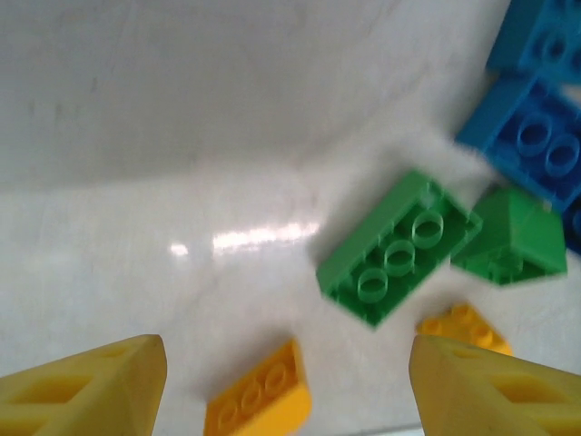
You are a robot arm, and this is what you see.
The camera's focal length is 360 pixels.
1. Coming at the green brick near (398, 247) from the side nearest the gripper: is that from the left or right in the image?
1: left 2: right
1
2. Assuming the lens faces south, is the orange brick near (258, 400) east or west of the green brick near (398, 247)?
1: west 2: east
2
3. Turn the image a quarter turn anticlockwise: which of the green brick near (398, 247) or the orange brick near (258, 400) is then nearer the right-hand edge?
1: the green brick 2: the orange brick
2
4. In top-left-origin pixel coordinates, is the y of the orange brick near (258, 400) minus the y of the green brick near (398, 247) positive or negative?
1: negative 2: positive
2
